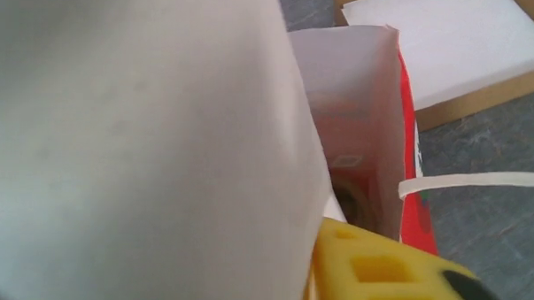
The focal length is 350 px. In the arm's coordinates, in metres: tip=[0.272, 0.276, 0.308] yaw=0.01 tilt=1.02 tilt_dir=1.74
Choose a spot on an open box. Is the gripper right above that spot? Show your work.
Open box: pixel (487, 96)
Going straight down, the gripper lands at: (353, 291)
Error right in the image ≈ 0.166 m
Error up in the image ≈ 0.182 m
Image right, in the arm's axes = (cos(yaw), sin(yaw)) = (cos(0.01), sin(0.01)) = (1.000, 0.010)
Image up, in the arm's axes = (-sin(yaw), cos(yaw)) = (-0.010, 1.000)
Move = error right × image right + error up × image up = 0.166 × (1.000, 0.010) + 0.182 × (-0.010, 1.000) = (0.164, 0.184) m
New position = tip + move = (0.272, 0.276) + (0.164, 0.184) = (0.436, 0.460) m
Distance to move = √(0.164² + 0.184²) = 0.246 m
Lined up (within 0.02 m)? 0.246 ≥ 0.02, so no
